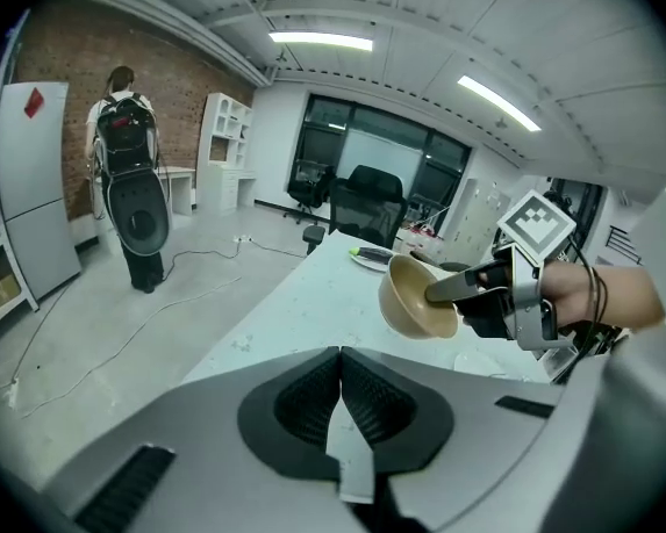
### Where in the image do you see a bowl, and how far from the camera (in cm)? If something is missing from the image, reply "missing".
column 415, row 303, 23 cm

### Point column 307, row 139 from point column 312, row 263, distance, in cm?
385

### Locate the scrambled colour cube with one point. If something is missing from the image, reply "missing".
missing

